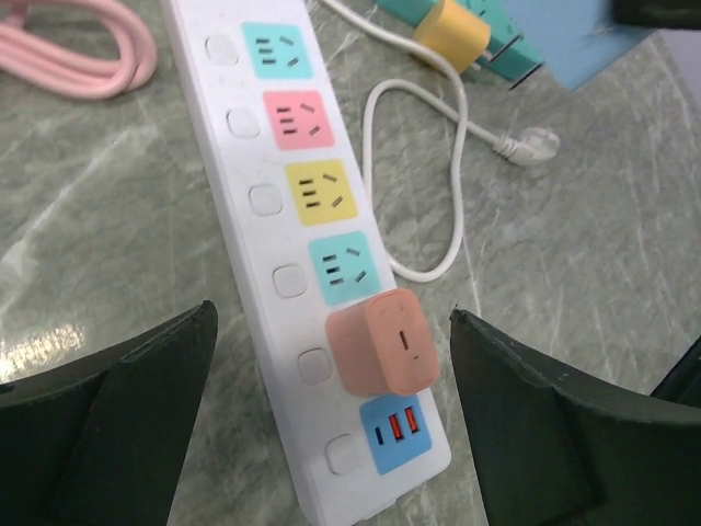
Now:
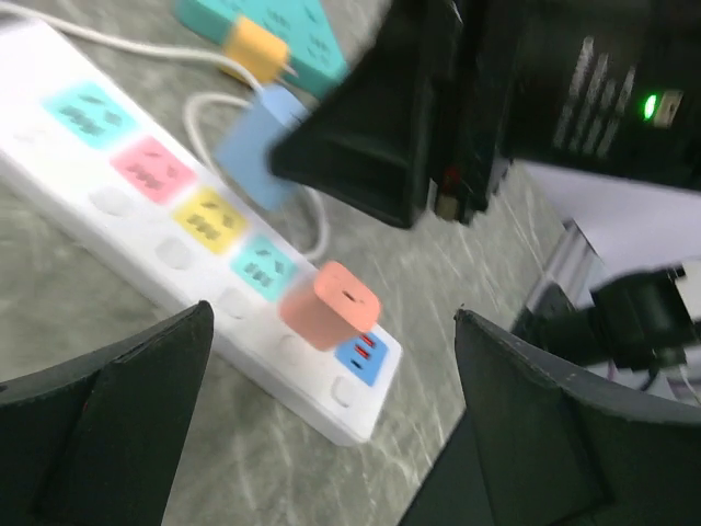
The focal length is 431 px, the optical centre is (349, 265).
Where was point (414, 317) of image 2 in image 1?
[574, 323]
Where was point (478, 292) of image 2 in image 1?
[649, 307]
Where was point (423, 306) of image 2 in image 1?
[585, 312]
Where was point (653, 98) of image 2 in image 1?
out of view
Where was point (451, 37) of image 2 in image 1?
out of view
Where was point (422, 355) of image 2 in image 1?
[577, 366]
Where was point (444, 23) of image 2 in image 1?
out of view
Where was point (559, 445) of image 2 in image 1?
on the gripper
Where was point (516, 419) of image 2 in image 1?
on the gripper
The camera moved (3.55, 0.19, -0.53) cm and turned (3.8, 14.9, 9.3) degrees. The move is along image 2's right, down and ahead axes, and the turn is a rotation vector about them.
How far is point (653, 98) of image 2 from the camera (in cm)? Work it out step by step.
In image 1: out of view, so can't triangulate
Estimated depth ≈ 11.6 cm
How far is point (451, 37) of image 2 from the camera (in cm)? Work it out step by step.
In image 1: out of view, so can't triangulate
Estimated depth ≈ 12.3 cm
